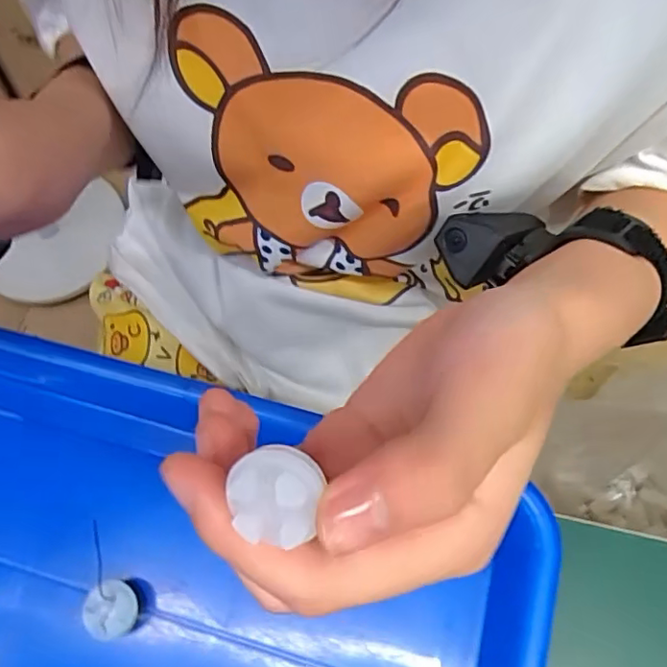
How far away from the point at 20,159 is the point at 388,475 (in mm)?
188

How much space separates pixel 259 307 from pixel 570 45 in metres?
0.27

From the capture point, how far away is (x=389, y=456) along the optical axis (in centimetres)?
11.4

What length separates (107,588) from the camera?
0.24 meters

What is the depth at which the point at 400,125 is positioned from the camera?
0.26 metres

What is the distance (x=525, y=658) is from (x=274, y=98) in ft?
0.85

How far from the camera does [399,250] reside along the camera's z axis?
0.32m

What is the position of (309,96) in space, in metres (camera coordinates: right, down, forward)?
(-0.011, -0.110, 0.268)

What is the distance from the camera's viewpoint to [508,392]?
0.439 feet

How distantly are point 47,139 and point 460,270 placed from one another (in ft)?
0.62

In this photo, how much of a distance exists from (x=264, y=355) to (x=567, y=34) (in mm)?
303

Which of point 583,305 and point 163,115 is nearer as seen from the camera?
point 583,305

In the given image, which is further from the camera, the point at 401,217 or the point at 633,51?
the point at 401,217

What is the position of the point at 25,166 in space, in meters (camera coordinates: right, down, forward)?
(-0.115, -0.063, 0.216)

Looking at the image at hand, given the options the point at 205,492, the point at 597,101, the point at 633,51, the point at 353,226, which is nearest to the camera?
the point at 205,492

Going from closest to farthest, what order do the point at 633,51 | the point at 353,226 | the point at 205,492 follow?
the point at 205,492, the point at 633,51, the point at 353,226

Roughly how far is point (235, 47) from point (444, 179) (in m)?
0.11

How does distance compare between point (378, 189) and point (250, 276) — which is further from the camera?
point (250, 276)

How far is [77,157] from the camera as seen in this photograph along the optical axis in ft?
0.79

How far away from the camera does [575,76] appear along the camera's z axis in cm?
21.9

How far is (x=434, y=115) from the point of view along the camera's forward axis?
24.9 cm

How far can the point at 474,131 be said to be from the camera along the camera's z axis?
9.49 inches

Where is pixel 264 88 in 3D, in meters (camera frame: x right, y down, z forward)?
(-0.032, -0.115, 0.272)
